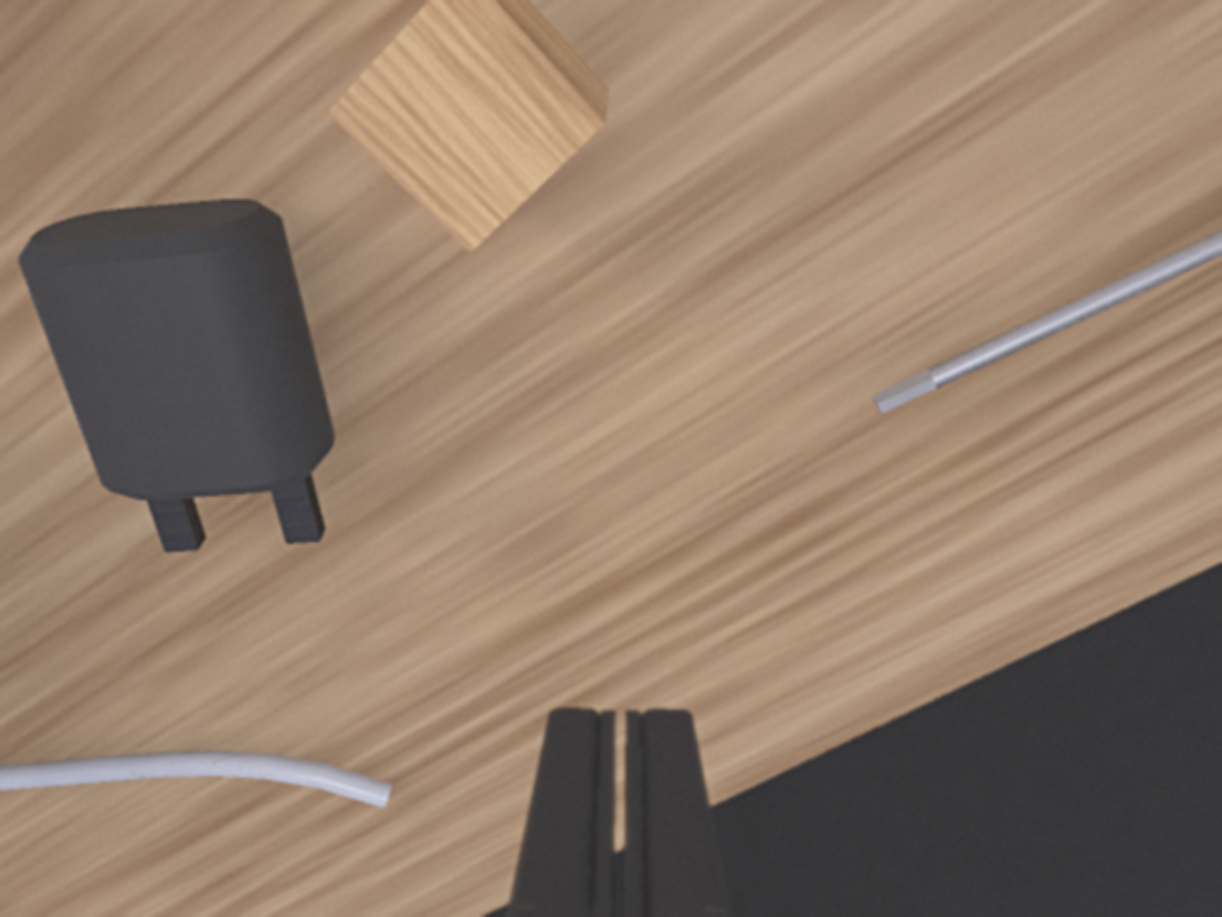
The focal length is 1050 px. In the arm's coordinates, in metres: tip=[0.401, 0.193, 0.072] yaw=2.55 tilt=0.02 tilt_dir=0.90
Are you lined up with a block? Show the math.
Block: at (474, 109)
Going straight down, the gripper lands at: (624, 369)
Offset right in the picture ~ -0.020 m
Offset up in the picture ~ 0.048 m
Picture right, in the arm's axes = (cos(yaw), sin(yaw)) = (cos(2.55), sin(2.55)) = (-0.830, 0.558)
Picture up, in the arm's axes = (-sin(yaw), cos(yaw)) = (-0.558, -0.830)
Move = offset right * picture right + offset up * picture up = -0.020 * (-0.830, 0.558) + 0.048 * (-0.558, -0.830) = (-0.010, -0.051) m
Target = tip + move = (0.401, 0.193) + (-0.010, -0.051) = (0.391, 0.142) m
Length of the move = sqrt((-0.010)**2 + (-0.051)**2) = 0.052 m
Lined up (within 0.02 m)? 0.052 >= 0.02, so no
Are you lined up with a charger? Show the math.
Charger: at (186, 358)
Going straight down, the gripper lands at: (624, 369)
Offset right in the picture ~ -0.065 m
Offset up in the picture ~ 0.011 m
Picture right, in the arm's axes = (cos(yaw), sin(yaw)) = (cos(2.55), sin(2.55)) = (-0.830, 0.558)
Picture up, in the arm's axes = (-sin(yaw), cos(yaw)) = (-0.558, -0.830)
Move = offset right * picture right + offset up * picture up = -0.065 * (-0.830, 0.558) + 0.011 * (-0.558, -0.830) = (0.048, -0.045) m
Target = tip + move = (0.401, 0.193) + (0.048, -0.045) = (0.449, 0.148) m
Length of the move = sqrt(0.048**2 + (-0.045)**2) = 0.066 m
Lined up (within 0.02 m)? 0.066 >= 0.02, so no
